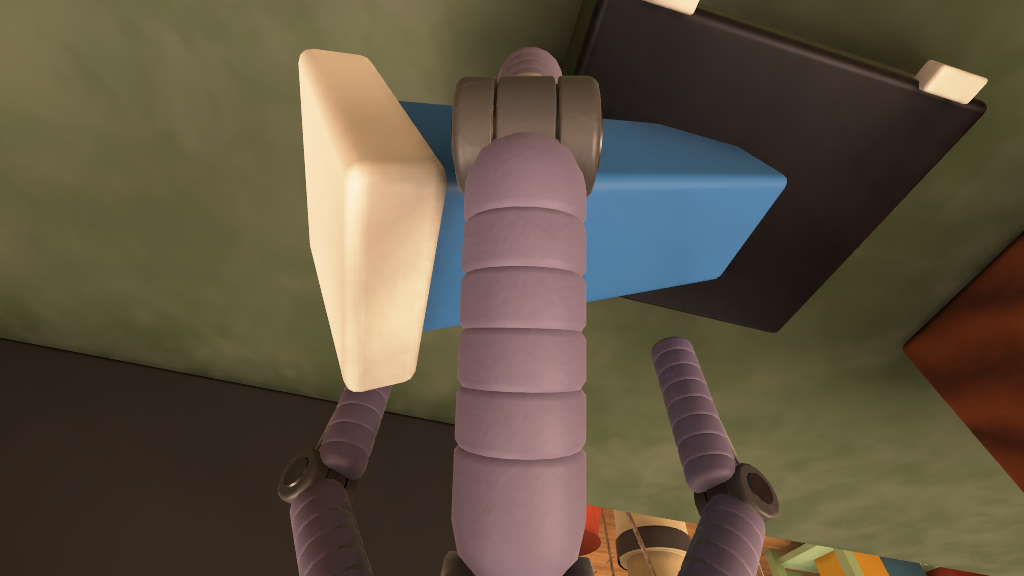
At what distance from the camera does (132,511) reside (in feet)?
0.745

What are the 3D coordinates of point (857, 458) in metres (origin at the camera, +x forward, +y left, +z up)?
(0.314, -0.253, -0.125)

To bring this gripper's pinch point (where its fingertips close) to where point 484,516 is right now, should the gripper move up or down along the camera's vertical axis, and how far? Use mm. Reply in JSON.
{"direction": "down", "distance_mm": 23}

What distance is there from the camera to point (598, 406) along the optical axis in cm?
29.1

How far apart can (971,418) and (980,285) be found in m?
0.062

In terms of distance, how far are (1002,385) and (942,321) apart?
3.9cm

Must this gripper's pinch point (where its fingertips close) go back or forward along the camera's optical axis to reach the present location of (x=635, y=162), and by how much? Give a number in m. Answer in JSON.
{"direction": "back", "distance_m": 0.032}

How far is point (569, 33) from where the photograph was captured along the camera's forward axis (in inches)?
6.00

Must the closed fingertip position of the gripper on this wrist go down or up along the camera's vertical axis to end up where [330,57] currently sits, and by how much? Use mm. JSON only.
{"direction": "up", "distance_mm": 43}

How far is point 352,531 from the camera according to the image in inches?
3.92

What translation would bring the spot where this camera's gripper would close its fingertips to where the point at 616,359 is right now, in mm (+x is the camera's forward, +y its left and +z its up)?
(127, -59, -46)

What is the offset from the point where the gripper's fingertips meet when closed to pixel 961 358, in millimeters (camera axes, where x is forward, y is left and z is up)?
(73, -211, -36)

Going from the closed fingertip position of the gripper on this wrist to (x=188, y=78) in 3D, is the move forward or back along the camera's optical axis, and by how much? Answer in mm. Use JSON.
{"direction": "forward", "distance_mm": 37}

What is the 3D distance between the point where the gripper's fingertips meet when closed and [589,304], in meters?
0.108

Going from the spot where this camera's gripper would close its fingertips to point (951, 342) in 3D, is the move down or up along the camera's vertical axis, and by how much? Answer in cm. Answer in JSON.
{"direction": "down", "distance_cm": 2.9}

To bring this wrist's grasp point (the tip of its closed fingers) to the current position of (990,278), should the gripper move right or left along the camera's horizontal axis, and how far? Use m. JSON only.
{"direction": "right", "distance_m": 0.216}

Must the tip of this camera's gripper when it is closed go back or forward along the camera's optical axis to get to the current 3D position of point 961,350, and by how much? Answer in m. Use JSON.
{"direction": "forward", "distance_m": 0.073}

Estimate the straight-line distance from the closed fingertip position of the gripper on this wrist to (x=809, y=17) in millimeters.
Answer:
132

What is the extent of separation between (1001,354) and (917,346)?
3.8cm

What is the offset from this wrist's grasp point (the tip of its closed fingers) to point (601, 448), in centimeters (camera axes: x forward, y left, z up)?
(19.2, -6.3, -12.4)
